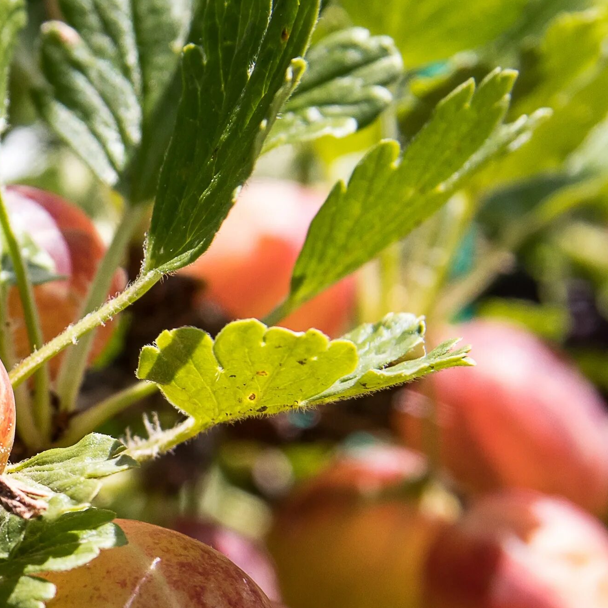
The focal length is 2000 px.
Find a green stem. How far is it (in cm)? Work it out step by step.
Position in the image: (92, 301)
Endpoints: (62, 409), (131, 207)
Size in the image = √((131 - 62)² + (409 - 207)²) = 213 px
True size ≈ 1.6 cm
Depth = focal length × true size / size in the image = 2000 × 1.6 / 213 = 15.0 cm
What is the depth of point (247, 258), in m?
0.187
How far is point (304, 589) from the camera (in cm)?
19.8
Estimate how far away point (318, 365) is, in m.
0.128
